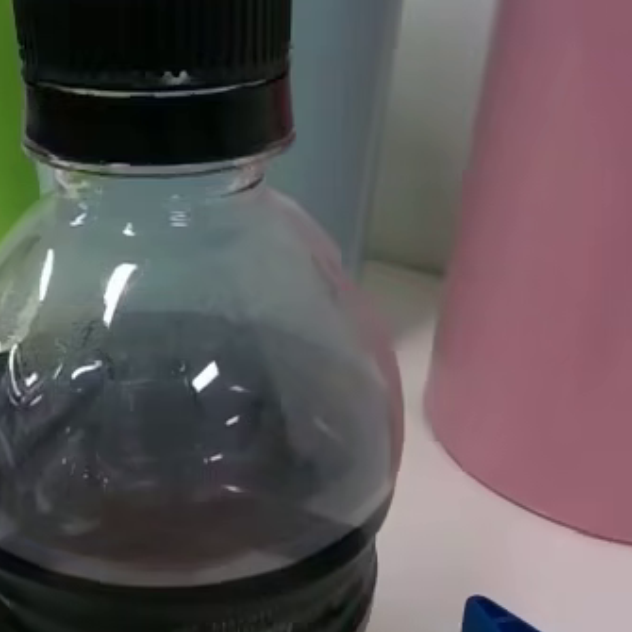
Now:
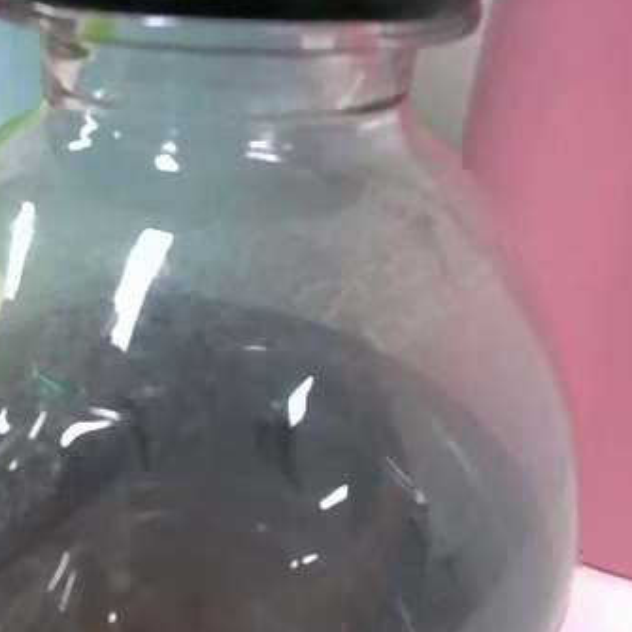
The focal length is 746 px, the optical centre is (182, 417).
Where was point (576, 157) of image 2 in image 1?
[553, 176]
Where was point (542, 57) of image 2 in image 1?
[524, 93]
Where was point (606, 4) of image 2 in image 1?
[572, 51]
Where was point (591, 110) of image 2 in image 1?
[564, 137]
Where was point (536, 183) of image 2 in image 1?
[522, 198]
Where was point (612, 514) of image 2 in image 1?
[595, 484]
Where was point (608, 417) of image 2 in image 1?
[588, 398]
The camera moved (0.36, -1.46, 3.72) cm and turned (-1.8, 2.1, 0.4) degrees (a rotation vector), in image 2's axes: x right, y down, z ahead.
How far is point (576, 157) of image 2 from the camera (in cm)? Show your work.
Match in image 1: (553, 176)
Lens distortion: small
Without the rotation = (553, 176) rotated by (1.8, -2.1, -0.4) degrees = (521, 152)
Shift in x = 521 − 576 = -55 px
Pixels from centre = 521 − 182 = 339 px
Depth = (focal length × move right − pixels from centre × move ahead) / shift = (746 × 0.36 − 339 × 3.72) / (-55) = (268.56 − 1261.08) / (-55) = -992.52 / (-55) = 18.0 cm
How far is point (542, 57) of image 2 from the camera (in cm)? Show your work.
Match in image 1: (524, 93)
Lens distortion: small
Without the rotation = (524, 93) rotated by (1.8, -2.1, -0.4) degrees = (494, 68)
Shift in x = 494 − 542 = -48 px
Pixels from centre = 494 − 182 = 312 px
Depth = (focal length × move right − pixels from centre × move ahead) / shift = (746 × 0.36 − 312 × 3.72) / (-48) = (268.56 − 1160.64) / (-48) = -892.08 / (-48) = 18.6 cm
